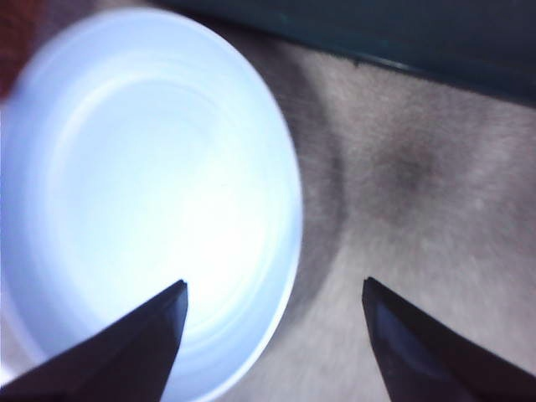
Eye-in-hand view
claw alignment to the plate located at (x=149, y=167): 0.071m to the left; 0.012m up
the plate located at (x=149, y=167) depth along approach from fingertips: 0.101m
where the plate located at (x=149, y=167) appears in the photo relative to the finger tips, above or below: above
